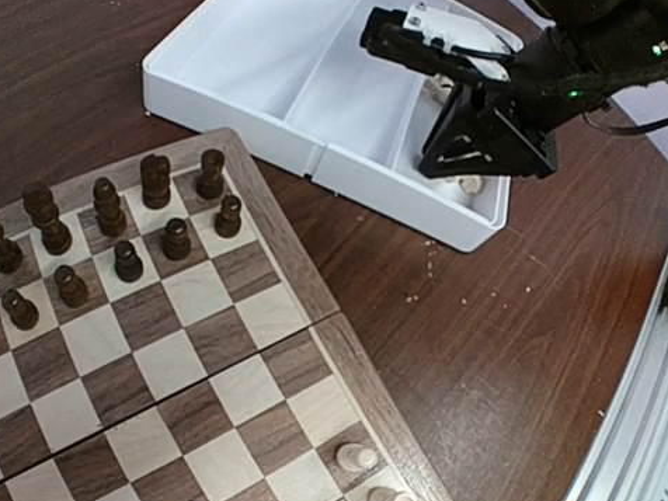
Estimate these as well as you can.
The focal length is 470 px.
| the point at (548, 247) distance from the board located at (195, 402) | 31 cm |
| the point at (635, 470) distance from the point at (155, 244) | 40 cm |
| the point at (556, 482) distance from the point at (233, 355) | 24 cm |
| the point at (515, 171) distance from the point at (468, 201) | 8 cm |
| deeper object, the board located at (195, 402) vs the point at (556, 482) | the point at (556, 482) |
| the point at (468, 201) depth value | 36 cm |
